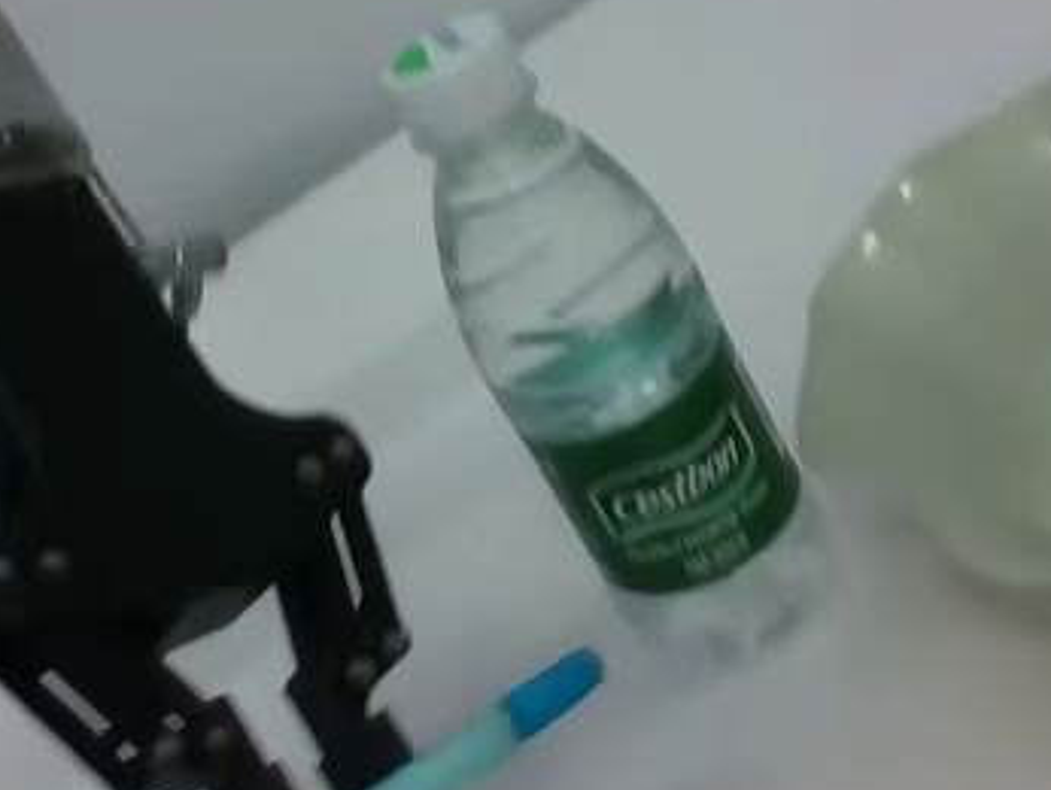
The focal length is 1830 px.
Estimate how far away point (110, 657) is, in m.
0.34
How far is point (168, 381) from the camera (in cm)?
35.9
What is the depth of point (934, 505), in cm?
42.0
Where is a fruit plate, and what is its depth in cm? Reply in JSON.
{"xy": [961, 396], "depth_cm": 48.8}
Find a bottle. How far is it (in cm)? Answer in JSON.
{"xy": [615, 384], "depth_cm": 43.5}
